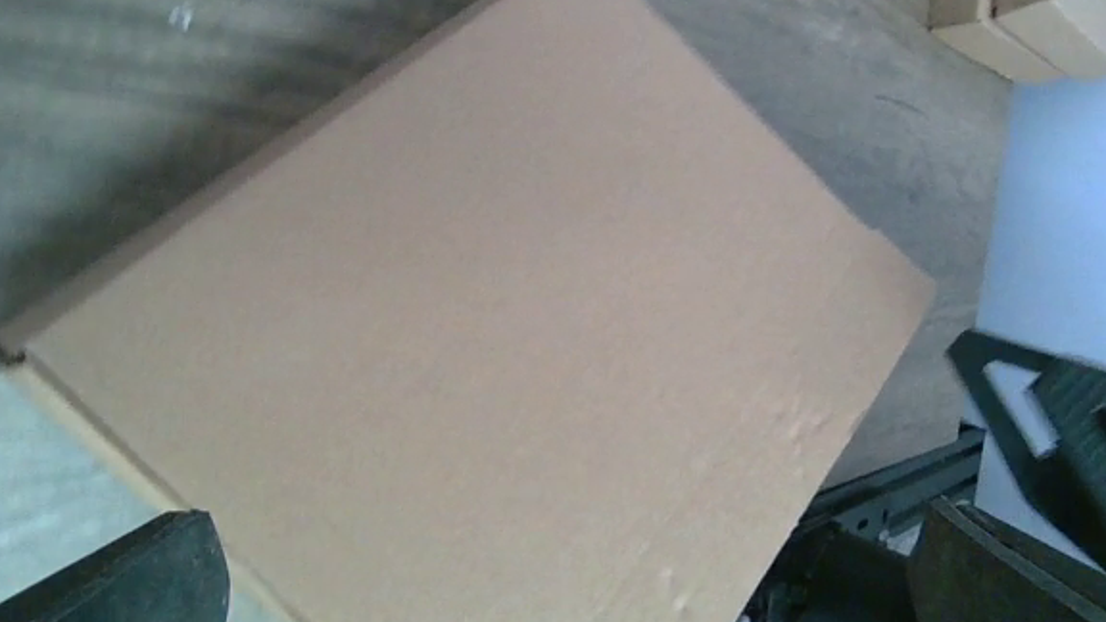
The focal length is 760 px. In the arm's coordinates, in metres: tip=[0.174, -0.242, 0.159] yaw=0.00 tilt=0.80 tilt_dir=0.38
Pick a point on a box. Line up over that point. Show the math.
Box: pixel (507, 361)
Where the gripper would land: (261, 382)
Offset right in the picture ≈ 0.053 m
Offset up in the picture ≈ -0.002 m
Picture right, in the arm's axes = (cos(yaw), sin(yaw)) = (cos(0.00), sin(0.00)) = (1.000, 0.000)
Picture up, in the arm's axes = (-sin(yaw), cos(yaw)) = (0.000, 1.000)
Move = offset right × picture right + offset up × picture up = 0.053 × (1.000, 0.000) + (-0.002) × (0.000, 1.000) = (0.053, -0.002) m
Target = tip + move = (0.174, -0.242) + (0.053, -0.002) = (0.227, -0.244) m
Length of the move = √(0.053² + (-0.002)²) = 0.053 m
Already lined up (within 0.02 m)? 0.053 ≥ 0.02, so no
